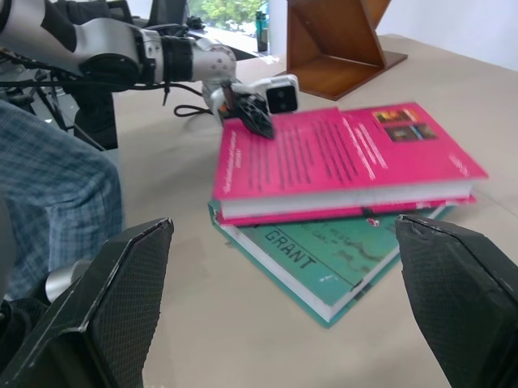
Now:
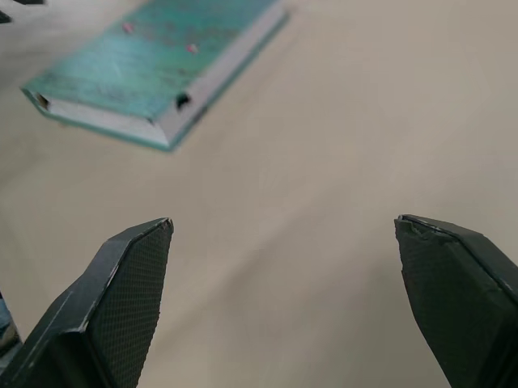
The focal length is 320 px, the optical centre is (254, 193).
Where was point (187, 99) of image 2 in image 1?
[360, 281]
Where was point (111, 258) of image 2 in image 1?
on the gripper
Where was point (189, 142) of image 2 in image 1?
[347, 320]
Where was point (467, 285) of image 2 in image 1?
on the gripper
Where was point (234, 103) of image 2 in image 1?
[398, 288]
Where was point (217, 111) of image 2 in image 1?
[379, 291]
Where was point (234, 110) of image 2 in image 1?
[397, 297]
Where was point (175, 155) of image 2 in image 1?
[331, 331]
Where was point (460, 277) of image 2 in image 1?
on the gripper
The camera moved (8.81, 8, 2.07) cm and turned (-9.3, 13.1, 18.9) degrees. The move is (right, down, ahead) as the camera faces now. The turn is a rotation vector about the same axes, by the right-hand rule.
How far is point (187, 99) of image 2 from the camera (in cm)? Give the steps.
In image 1: (360, 281)
Lens distortion: small
With the camera's turn undone = (360, 281) rotated by (9.3, -13.1, -18.9) degrees = (295, 200)
Shift in x = 295 - 187 = 108 px
Pixels from centre = 295 - 254 = 41 px
Depth = (focal length × move right - pixels from centre × move ahead) / shift = (320 × 8.81 - 41 × 2.07) / 108 = (2819.2 - 84.87) / 108 = 2734.33 / 108 = 25.3 cm
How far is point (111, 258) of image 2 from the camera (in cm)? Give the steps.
In image 1: it moves with the camera, so can't triangulate
Depth by eye ≈ 6.8 cm
